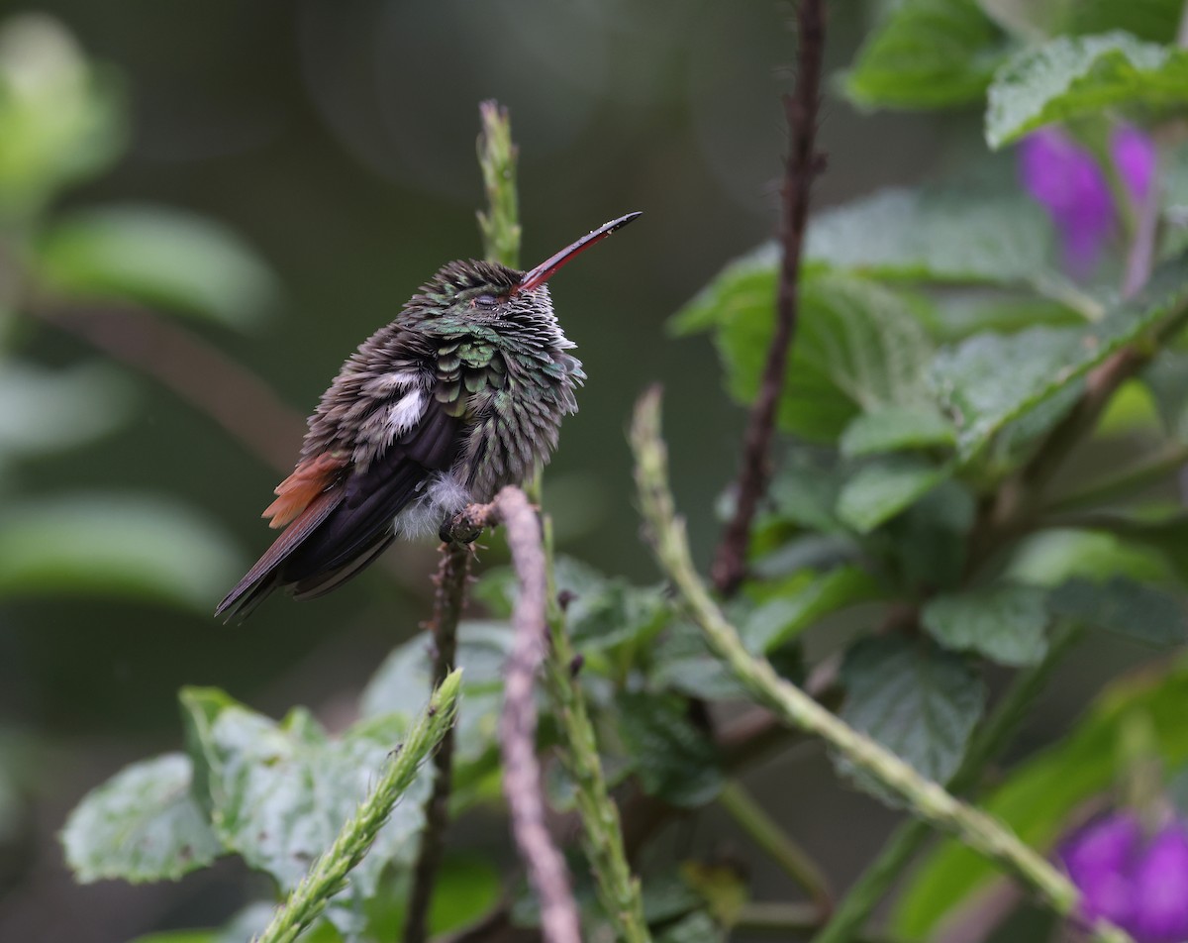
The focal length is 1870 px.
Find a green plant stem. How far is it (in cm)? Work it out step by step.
Pixel: (589, 771)
Edge pixels: (533, 481), (629, 942)
Apparent size = √((629 − 533)² + (942 − 481)²) = 471 px
Physical size ≈ 6.5 cm
Depth = focal length × physical size ÷ apparent size = 1870 × 6.5 ÷ 471 = 25.8 cm
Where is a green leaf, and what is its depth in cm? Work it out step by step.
Pixel: (826, 346)
Edge pixels: (688, 306), (919, 374)
Apparent size = √((919 − 688)² + (374 − 306)²) = 241 px
Physical size ≈ 4.5 cm
Depth = focal length × physical size ÷ apparent size = 1870 × 4.5 ÷ 241 = 34.9 cm
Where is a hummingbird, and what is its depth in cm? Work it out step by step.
Pixel: (422, 423)
Edge pixels: (237, 616), (629, 213)
Apparent size = √((629 − 237)² + (616 − 213)²) = 562 px
Physical size ≈ 8.9 cm
Depth = focal length × physical size ÷ apparent size = 1870 × 8.9 ÷ 562 = 29.6 cm
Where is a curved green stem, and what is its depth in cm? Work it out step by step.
Pixel: (957, 784)
Edge pixels: (830, 941), (1076, 627)
Apparent size = √((1076 − 830)² + (941 − 627)²) = 399 px
Physical size ≈ 6.8 cm
Depth = focal length × physical size ÷ apparent size = 1870 × 6.8 ÷ 399 = 31.9 cm
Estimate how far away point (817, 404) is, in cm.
36.0
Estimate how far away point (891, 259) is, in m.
0.356
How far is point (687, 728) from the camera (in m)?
0.324
